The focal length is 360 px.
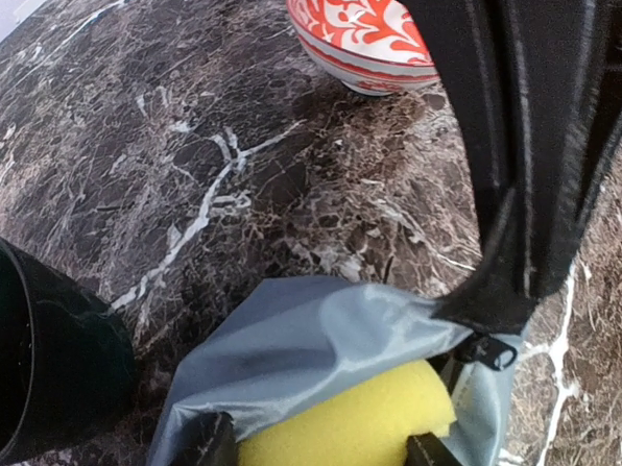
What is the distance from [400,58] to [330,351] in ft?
0.686

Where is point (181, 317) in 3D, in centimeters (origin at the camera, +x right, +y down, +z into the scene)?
(-6.5, 4.2, 16.8)

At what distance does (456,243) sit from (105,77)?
275mm

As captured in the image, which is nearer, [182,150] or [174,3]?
[182,150]

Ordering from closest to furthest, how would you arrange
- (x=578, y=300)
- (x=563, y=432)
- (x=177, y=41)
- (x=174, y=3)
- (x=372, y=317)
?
(x=372, y=317) < (x=563, y=432) < (x=578, y=300) < (x=177, y=41) < (x=174, y=3)

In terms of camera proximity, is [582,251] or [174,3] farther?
[174,3]

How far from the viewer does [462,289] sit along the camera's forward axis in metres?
0.066

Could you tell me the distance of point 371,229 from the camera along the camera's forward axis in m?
0.188

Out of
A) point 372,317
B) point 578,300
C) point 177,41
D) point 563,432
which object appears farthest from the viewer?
point 177,41

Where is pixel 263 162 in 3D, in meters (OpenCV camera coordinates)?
(-0.027, -0.041, 0.202)

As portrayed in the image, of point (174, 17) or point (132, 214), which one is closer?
point (132, 214)

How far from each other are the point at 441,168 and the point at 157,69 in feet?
0.697

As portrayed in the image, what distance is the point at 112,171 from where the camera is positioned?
0.652 feet

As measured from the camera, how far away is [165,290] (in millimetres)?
173

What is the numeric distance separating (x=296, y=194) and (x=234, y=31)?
0.156 meters

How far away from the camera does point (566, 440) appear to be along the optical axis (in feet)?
0.475

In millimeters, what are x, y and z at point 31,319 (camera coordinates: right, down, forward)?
(-84, 26, 83)

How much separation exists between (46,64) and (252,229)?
0.269 metres

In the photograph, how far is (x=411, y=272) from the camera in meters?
0.180

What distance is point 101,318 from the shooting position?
0.139m

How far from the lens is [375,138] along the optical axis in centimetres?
21.0

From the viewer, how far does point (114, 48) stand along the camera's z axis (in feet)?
0.801

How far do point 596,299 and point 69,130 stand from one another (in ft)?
1.236
